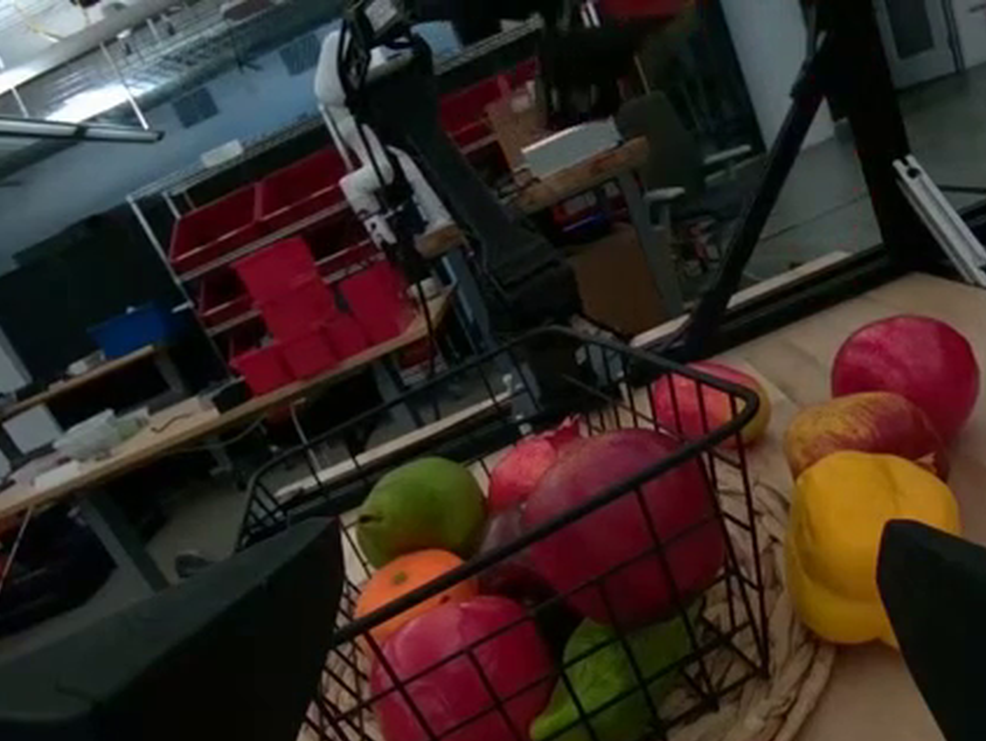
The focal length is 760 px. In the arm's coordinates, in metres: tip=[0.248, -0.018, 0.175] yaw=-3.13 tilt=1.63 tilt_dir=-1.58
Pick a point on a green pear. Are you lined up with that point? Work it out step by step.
Green pear: at (426, 503)
Spot straight below the gripper: below the image
Gap right in the image ≈ -0.127 m
Gap up in the image ≈ 0.312 m
Image right, in the arm's axes = (cos(yaw), sin(yaw)) = (cos(-3.13), sin(-3.13)) = (-1.000, -0.012)
Image up, in the arm's axes = (-sin(yaw), cos(yaw)) = (0.012, -1.000)
Move = gap right × image right + gap up × image up = -0.127 × (-1.000, -0.012) + 0.312 × (0.012, -1.000) = (0.131, -0.310) m
New position = tip + move = (0.248, -0.018) + (0.131, -0.310) = (0.379, -0.328) m
Distance to move = √(0.131² + (-0.310)²) = 0.337 m
Lined up (within 0.02 m)? 0.337 ≥ 0.02, so no
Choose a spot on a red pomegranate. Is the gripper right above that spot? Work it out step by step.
Red pomegranate: at (452, 632)
Spot straight below the gripper: below the image
Gap right in the image ≈ -0.095 m
Gap up in the image ≈ 0.172 m
Image right, in the arm's axes = (cos(yaw), sin(yaw)) = (cos(-3.13), sin(-3.13)) = (-1.000, -0.012)
Image up, in the arm's axes = (-sin(yaw), cos(yaw)) = (0.012, -1.000)
Move = gap right × image right + gap up × image up = -0.095 × (-1.000, -0.012) + 0.172 × (0.012, -1.000) = (0.097, -0.171) m
New position = tip + move = (0.248, -0.018) + (0.097, -0.171) = (0.345, -0.189) m
Distance to move = √(0.097² + (-0.171)²) = 0.197 m
Lined up (within 0.02 m)? 0.197 ≥ 0.02, so no
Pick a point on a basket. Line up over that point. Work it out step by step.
Basket: at (702, 704)
Spot straight below the gripper: below the image
Gap right in the image ≈ -0.013 m
Gap up in the image ≈ 0.177 m
Image right, in the arm's axes = (cos(yaw), sin(yaw)) = (cos(-3.13), sin(-3.13)) = (-1.000, -0.012)
Image up, in the arm's axes = (-sin(yaw), cos(yaw)) = (0.012, -1.000)
Move = gap right × image right + gap up × image up = -0.013 × (-1.000, -0.012) + 0.177 × (0.012, -1.000) = (0.015, -0.177) m
New position = tip + move = (0.248, -0.018) + (0.015, -0.177) = (0.263, -0.195) m
Distance to move = √(0.015² + (-0.177)²) = 0.178 m
Lined up to begin with (within 0.02 m)? 0.178 ≥ 0.02, so no
